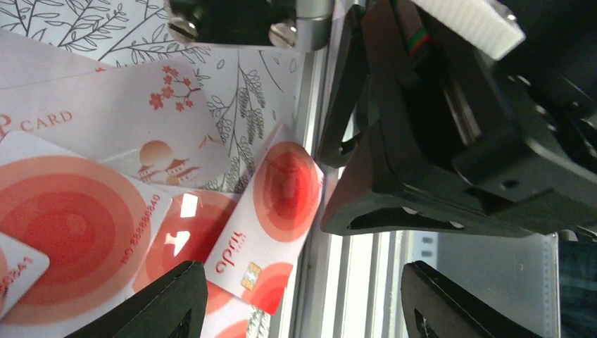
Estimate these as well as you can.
What side-to-side motion aligns the claw with the pale red-dot card at x=79, y=211?
=> left by 7.7 centimetres
by how far is the pale red-dot card at x=79, y=211 above or below the gripper axis in the wrist cam image
=> up by 1.4 centimetres
Please estimate how far the pale red-dot card at x=79, y=211 lies ahead of the gripper tips along its pointing axis.
=> 1.4 centimetres
